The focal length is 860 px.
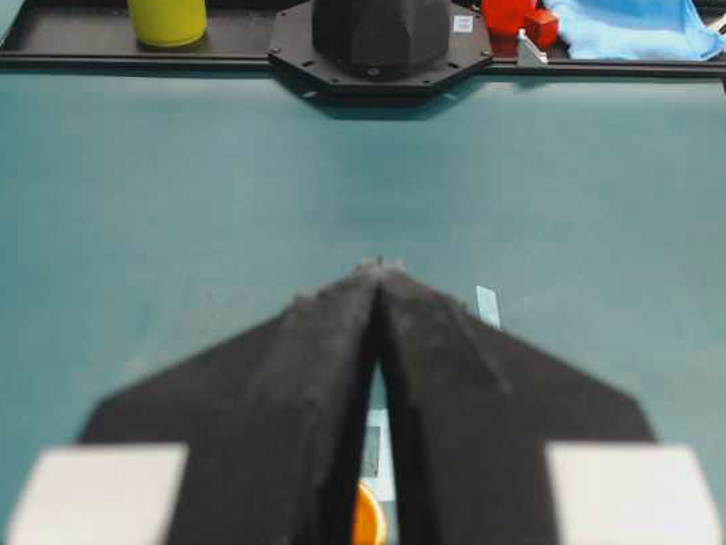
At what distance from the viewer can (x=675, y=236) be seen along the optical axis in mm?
619

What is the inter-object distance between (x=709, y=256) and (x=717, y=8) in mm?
470

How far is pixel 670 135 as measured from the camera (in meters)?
0.749

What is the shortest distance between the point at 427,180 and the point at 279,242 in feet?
0.467

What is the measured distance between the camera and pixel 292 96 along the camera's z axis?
801 mm

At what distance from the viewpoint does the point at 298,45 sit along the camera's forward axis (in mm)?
812

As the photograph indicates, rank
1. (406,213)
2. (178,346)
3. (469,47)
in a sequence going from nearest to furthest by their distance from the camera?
1. (178,346)
2. (406,213)
3. (469,47)

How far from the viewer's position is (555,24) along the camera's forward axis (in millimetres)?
840

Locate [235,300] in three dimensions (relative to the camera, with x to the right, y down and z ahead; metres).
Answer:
(-0.082, 0.018, 0.552)

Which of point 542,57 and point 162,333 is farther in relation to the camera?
point 542,57

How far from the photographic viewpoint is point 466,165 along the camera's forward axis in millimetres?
699

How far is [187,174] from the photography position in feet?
2.232

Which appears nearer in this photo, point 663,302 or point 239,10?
point 663,302

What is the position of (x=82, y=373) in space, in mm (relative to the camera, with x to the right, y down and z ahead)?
(-161, 58, 495)

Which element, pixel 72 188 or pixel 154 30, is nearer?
pixel 72 188

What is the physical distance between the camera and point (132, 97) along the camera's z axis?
79.3cm

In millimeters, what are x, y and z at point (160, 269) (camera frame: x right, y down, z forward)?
(-136, -2, 578)

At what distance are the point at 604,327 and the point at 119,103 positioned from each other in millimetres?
488

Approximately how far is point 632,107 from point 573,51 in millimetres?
93

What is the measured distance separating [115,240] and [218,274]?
0.287ft

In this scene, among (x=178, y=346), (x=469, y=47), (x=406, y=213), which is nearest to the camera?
(x=178, y=346)

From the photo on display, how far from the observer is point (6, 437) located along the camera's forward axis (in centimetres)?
45.3

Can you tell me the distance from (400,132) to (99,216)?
0.266 m
